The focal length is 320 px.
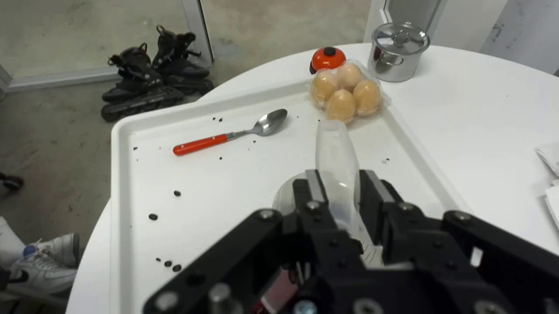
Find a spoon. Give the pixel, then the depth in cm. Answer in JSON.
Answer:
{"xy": [200, 144], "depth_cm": 50.3}

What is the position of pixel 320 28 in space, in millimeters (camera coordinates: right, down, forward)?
(248, -774, 1916)

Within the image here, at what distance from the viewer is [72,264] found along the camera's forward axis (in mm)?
1001

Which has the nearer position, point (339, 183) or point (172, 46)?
point (339, 183)

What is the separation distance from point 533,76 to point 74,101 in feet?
6.00

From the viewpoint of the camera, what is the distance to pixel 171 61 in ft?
5.19

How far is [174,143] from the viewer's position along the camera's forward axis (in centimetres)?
51.8

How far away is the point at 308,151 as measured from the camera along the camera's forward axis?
1.619 feet

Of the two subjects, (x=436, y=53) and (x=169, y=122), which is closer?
(x=169, y=122)

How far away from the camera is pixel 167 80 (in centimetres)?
160.1

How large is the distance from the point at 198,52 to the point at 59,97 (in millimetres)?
752

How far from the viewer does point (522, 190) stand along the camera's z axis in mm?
446

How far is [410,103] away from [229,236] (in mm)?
523

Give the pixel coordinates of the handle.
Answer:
[334,148]

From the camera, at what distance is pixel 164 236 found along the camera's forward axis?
42.6 centimetres

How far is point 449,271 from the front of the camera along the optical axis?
88mm

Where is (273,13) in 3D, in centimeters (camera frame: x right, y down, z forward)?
(-3.6, -91.1, 202.3)

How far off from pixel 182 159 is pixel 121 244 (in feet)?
0.50

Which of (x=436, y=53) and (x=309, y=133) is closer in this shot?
(x=309, y=133)
